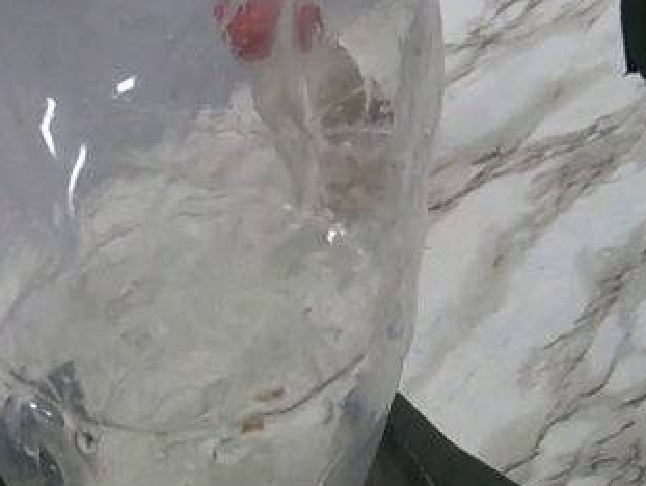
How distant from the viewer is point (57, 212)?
0.100 m

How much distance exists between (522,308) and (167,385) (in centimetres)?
29.7

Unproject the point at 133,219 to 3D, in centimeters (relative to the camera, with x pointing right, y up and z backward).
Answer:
(-2.4, 0.3, -10.3)

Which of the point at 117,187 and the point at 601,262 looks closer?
the point at 117,187

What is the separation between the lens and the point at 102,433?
104 mm

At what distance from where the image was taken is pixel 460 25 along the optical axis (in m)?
0.522

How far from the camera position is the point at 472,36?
51.1cm

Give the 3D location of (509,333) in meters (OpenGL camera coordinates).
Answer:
(0.084, -0.041, -0.375)

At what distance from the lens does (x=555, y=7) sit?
0.491 meters

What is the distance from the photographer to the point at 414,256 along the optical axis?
421 millimetres

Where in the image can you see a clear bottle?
(183, 302)

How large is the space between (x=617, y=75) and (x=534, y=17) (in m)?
0.078

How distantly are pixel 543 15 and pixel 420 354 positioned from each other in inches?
8.84

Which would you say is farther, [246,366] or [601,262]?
[601,262]

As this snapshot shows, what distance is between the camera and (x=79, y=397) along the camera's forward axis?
10.3 centimetres

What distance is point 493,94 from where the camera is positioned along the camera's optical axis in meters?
0.471
